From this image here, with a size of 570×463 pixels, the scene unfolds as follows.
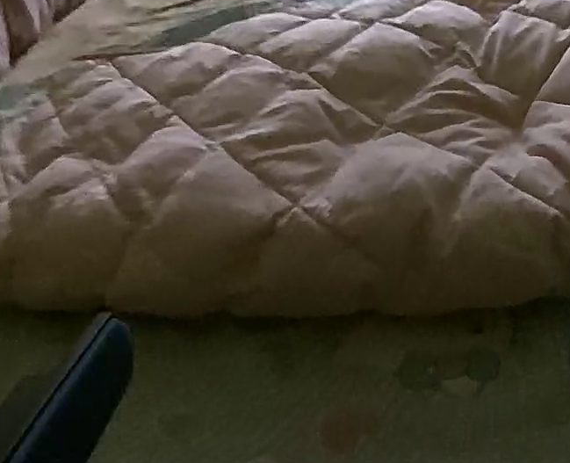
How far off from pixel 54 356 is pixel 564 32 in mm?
415

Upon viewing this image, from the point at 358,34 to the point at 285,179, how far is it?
0.466ft

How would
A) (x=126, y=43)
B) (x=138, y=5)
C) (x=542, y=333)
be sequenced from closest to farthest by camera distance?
(x=542, y=333) → (x=126, y=43) → (x=138, y=5)

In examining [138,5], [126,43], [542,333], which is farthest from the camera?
[138,5]

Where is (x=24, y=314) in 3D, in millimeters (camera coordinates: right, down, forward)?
(-213, 72, 399)

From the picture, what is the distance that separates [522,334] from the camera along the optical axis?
9.92 inches

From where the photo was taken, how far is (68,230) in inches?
12.88

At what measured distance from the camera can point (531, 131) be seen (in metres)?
0.264

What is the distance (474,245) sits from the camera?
0.241 meters

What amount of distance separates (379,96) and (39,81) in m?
0.783

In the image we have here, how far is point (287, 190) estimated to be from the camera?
285 mm

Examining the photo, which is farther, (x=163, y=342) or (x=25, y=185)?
(x=25, y=185)

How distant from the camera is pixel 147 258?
11.90 inches

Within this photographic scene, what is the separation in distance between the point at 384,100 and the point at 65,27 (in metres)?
1.085

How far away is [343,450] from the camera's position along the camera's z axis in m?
0.247

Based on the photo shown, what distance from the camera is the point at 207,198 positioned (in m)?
0.294

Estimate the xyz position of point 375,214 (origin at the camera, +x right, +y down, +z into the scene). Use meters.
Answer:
(0.044, -0.008, 0.258)

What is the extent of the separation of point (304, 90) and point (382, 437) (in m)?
0.212

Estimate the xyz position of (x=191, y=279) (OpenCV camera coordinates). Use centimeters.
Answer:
(-5.2, 2.7, 29.4)

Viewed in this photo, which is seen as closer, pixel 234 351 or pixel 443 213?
pixel 443 213

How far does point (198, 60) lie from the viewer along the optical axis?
1.357ft

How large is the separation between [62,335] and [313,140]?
0.230 m
